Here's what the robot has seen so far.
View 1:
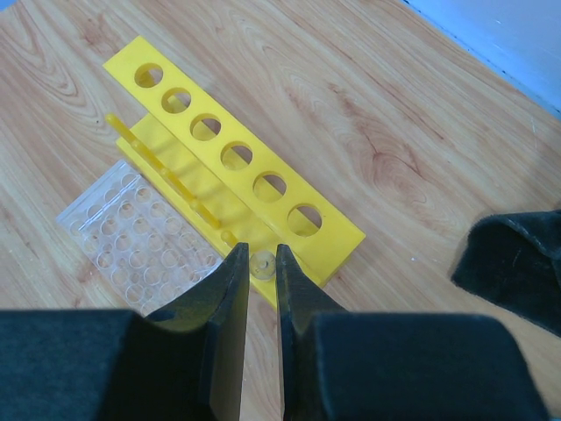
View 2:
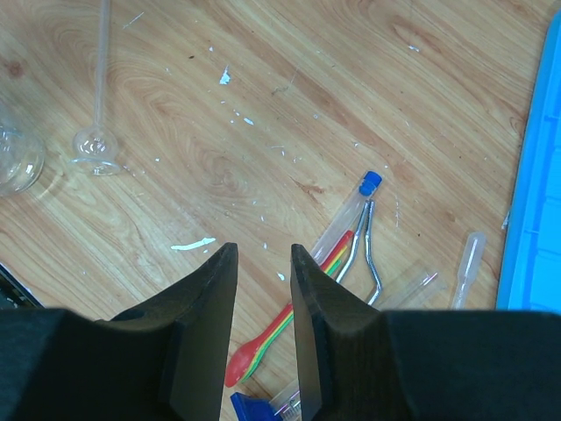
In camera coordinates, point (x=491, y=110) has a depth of 0.279 meters.
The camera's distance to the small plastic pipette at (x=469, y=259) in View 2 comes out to 0.258 meters.
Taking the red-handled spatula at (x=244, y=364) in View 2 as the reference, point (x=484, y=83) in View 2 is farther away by 0.040 meters.
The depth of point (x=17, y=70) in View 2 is 0.277 meters.
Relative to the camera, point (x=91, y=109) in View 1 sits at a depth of 0.352 meters.
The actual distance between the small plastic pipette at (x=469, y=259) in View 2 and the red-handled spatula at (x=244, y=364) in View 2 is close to 0.186 meters.
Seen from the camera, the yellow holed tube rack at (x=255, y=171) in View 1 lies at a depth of 0.227 meters.
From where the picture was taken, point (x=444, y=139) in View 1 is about 0.325 meters away.
